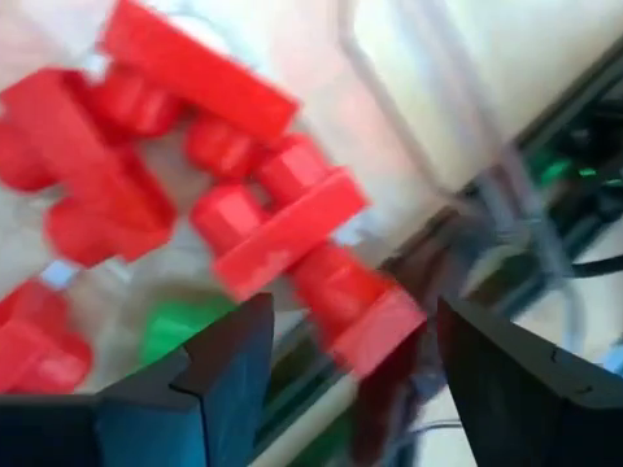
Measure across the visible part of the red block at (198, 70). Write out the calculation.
Physical size ~ 1.8 cm
Opposite edges: (182, 98), (211, 50)
Size in pixels = sqrt((211 - 182)**2 + (98 - 50)**2) = 56 px
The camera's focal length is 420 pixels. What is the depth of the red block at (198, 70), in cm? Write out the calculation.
Depth = focal length * physical size / size in pixels = 420 * 1.8 / 56 = 13.5 cm
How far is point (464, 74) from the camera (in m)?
0.20
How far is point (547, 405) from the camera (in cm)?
6.2
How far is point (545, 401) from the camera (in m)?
0.06
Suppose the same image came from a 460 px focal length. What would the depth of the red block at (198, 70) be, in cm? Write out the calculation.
Depth = focal length * physical size / size in pixels = 460 * 1.8 / 56 = 14.8 cm
